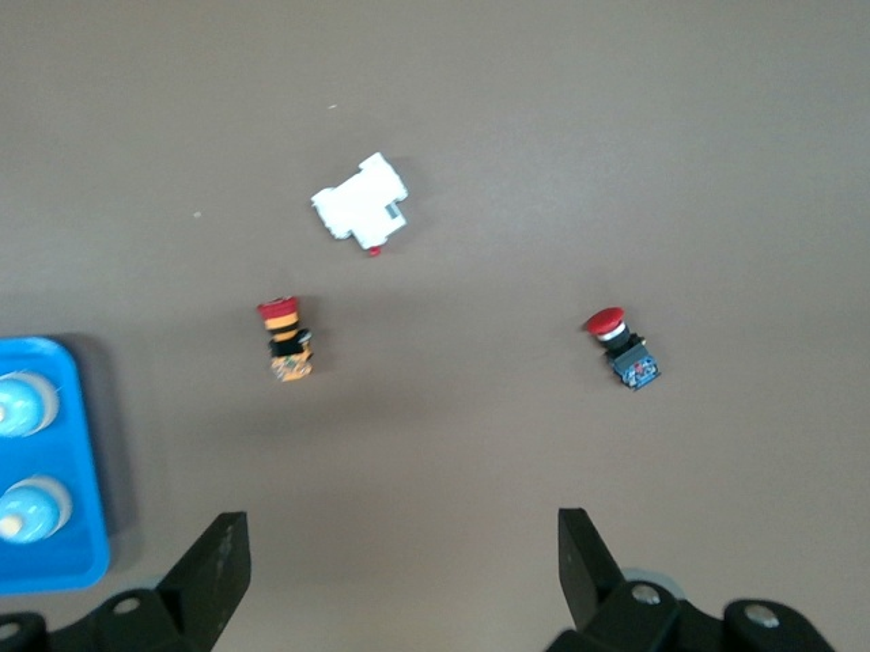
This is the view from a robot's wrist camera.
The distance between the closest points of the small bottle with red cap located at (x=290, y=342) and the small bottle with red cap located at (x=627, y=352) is 26.3 centimetres.
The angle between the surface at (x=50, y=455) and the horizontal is 0 deg.
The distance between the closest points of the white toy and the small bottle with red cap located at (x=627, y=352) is 19.8 centimetres.
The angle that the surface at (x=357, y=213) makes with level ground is 2 deg.
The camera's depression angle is 81 deg.
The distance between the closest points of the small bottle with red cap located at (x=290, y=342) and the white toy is 7.0 centimetres.
